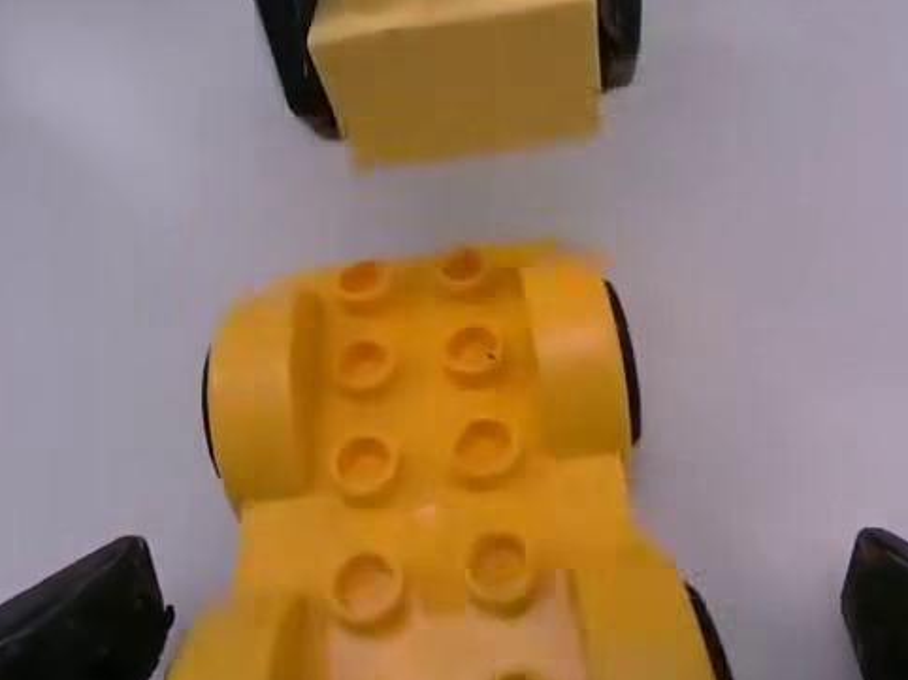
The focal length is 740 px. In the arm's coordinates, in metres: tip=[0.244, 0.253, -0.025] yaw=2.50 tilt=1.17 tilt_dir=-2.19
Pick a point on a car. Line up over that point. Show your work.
Car: at (430, 505)
Spot straight below the gripper: (503, 577)
Gap right in the picture ~ -0.010 m
Gap up in the picture ~ 0.008 m
Picture right, in the arm's axes = (cos(yaw), sin(yaw)) = (cos(2.50), sin(2.50)) = (-0.801, 0.598)
Picture up, in the arm's axes = (-sin(yaw), cos(yaw)) = (-0.598, -0.801)
Move = gap right * picture right + gap up * picture up = -0.010 * (-0.801, 0.598) + 0.008 * (-0.598, -0.801) = (0.003, -0.012) m
Target = tip + move = (0.244, 0.253) + (0.003, -0.012) = (0.247, 0.241) m
Distance to move = sqrt(0.003**2 + (-0.012)**2) = 0.012 m
Lined up already (within 0.02 m)? 0.012 < 0.02, so yes
